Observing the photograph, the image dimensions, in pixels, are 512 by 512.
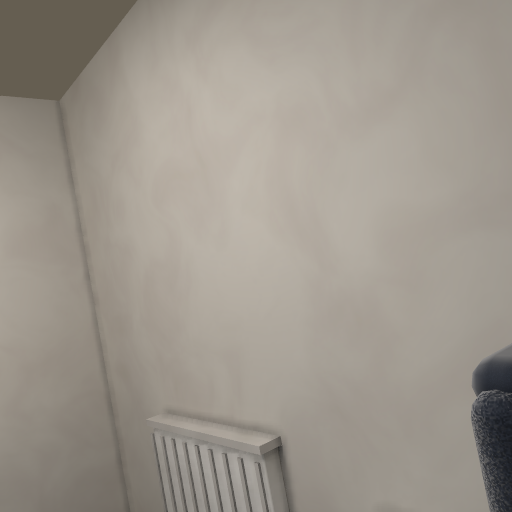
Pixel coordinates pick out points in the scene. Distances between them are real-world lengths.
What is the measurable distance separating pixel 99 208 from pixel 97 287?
0.477 metres

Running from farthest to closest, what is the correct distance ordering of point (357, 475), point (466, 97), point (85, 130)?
1. point (85, 130)
2. point (357, 475)
3. point (466, 97)

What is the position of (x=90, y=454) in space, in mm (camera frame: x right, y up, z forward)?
(-942, -1130, 2756)

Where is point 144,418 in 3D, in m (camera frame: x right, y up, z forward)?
(-0.587, -0.856, 2.551)

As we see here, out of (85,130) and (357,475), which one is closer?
(357,475)

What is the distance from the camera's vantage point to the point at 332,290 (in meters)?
1.445

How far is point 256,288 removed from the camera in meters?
1.717

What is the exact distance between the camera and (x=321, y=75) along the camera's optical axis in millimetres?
1383

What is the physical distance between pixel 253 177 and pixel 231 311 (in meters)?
0.523

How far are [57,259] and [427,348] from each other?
2.251 m

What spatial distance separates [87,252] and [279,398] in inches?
67.10

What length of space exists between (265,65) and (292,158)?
1.054 ft

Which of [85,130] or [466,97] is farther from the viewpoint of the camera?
[85,130]

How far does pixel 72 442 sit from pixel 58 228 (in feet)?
3.996

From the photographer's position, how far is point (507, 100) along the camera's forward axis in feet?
3.324

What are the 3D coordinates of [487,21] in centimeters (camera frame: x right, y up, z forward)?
(49.0, 49.7, 102.5)

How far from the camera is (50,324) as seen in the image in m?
2.729

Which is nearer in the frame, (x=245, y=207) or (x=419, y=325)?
(x=419, y=325)

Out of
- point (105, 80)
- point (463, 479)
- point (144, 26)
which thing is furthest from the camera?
point (105, 80)

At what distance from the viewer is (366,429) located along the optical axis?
4.613 feet

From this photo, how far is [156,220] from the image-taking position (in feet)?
7.251

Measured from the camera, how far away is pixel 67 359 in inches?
108.56

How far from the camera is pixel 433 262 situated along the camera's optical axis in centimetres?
118.4
